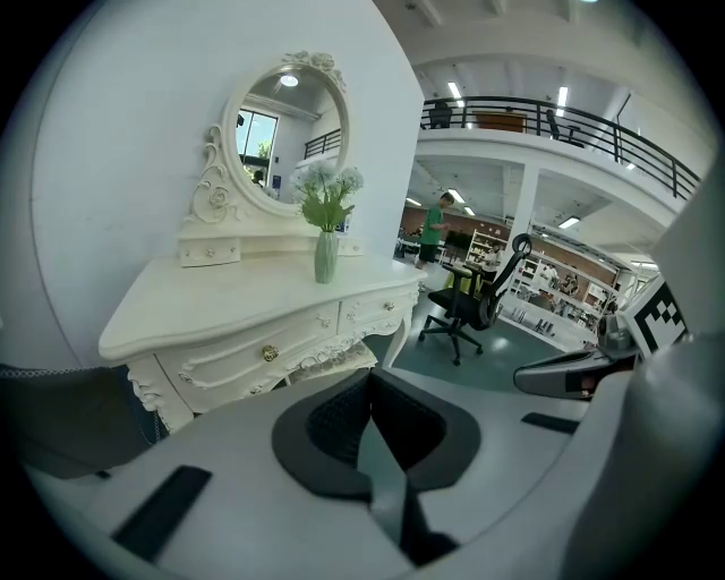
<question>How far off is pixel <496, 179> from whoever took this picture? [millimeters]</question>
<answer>Roughly 2725 mm.</answer>
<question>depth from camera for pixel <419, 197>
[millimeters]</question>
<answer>Approximately 4790 mm.</answer>
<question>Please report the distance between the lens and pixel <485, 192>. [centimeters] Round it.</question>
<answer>Maybe 363 cm.</answer>
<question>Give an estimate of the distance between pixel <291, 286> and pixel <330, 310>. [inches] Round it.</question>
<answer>They're about 4 in apart.</answer>
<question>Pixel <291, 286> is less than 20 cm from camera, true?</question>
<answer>No.</answer>
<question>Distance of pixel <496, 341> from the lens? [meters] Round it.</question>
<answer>Roughly 1.73 m from the viewpoint.</answer>
